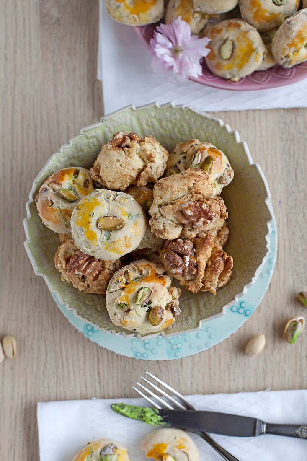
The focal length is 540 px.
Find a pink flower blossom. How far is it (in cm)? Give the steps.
Location: (177, 50)
Edge pixels: (163, 24), (192, 76)
Apparent size = √((192 - 163)² + (76 - 24)²) = 60 px
Real size ≈ 5.2 cm
Depth = focal length · real size / apparent size = 540 · 5.2 / 60 = 46.8 cm
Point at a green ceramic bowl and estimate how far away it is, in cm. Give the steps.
Location: (234, 195)
Edge pixels: (26, 232), (269, 195)
Apparent size = √((269 - 26)² + (232 - 195)²) = 246 px
Real size ≈ 19.4 cm
Depth = focal length · real size / apparent size = 540 · 19.4 / 246 = 42.6 cm
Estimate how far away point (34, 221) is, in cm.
43.2
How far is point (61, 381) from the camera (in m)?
0.501
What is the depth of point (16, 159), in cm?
50.9
